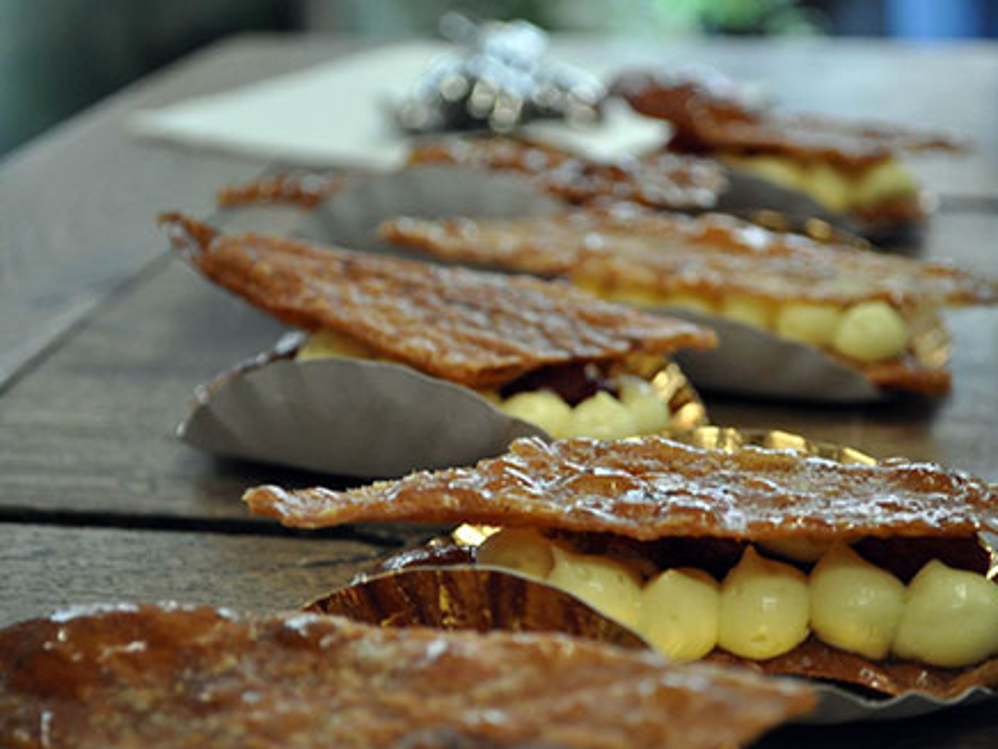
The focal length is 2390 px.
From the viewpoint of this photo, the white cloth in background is 74.0 cm away.
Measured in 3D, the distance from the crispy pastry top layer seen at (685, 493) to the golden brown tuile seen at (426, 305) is 10.2 cm.
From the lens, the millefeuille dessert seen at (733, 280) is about 47.7 cm away.
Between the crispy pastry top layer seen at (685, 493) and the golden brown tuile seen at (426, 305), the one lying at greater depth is the golden brown tuile.
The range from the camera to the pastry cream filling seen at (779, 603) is 35.1 cm.
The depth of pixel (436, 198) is 55.7 cm.
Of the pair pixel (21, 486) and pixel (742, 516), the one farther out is pixel (21, 486).
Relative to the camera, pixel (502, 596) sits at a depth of 34.4 cm.
